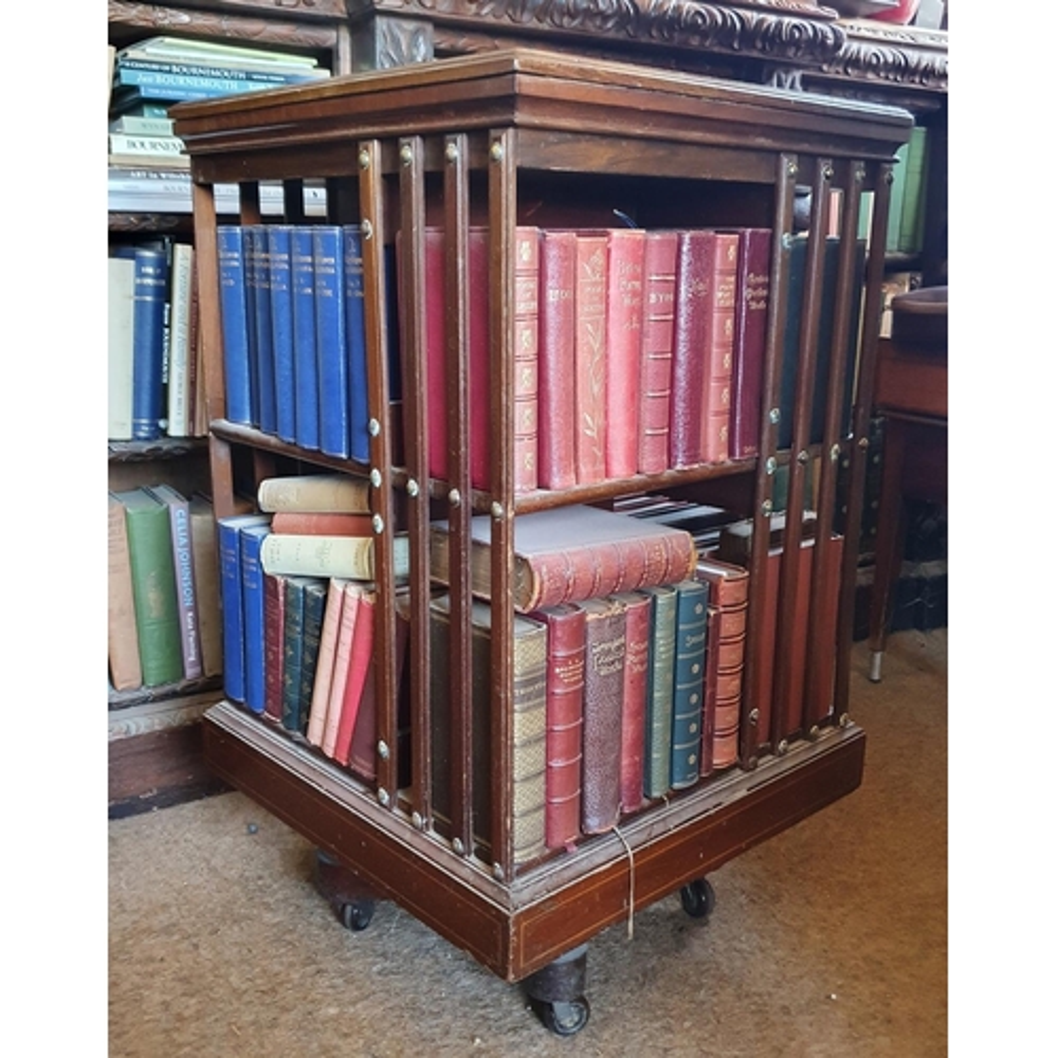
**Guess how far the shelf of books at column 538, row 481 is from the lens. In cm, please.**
133.4 centimetres, roughly.

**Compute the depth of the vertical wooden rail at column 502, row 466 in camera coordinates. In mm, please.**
Depth: 1288 millimetres.

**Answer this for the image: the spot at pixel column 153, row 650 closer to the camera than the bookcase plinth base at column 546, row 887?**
no

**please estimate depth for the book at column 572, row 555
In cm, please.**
It's 136.5 centimetres away.

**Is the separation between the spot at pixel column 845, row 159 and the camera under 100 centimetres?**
no

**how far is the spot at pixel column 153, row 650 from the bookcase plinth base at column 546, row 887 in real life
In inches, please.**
The distance is about 28.5 inches.

